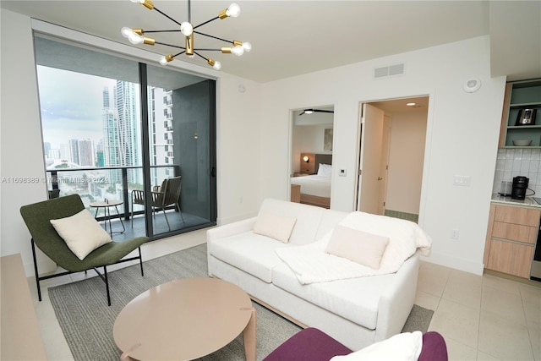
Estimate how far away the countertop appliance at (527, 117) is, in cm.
288.1
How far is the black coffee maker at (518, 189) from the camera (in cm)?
288.1
